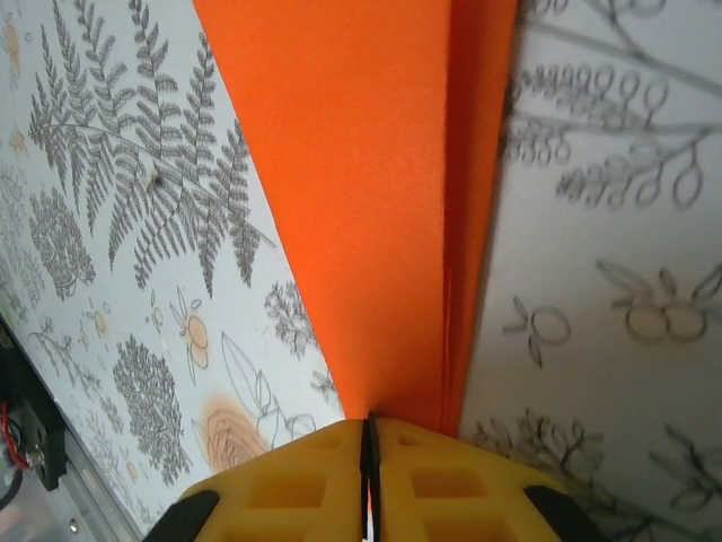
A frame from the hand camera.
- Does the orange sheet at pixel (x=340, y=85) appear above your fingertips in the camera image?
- yes
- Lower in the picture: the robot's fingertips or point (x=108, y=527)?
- point (x=108, y=527)
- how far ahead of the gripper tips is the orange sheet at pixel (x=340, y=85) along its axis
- approx. 1.1 centimetres
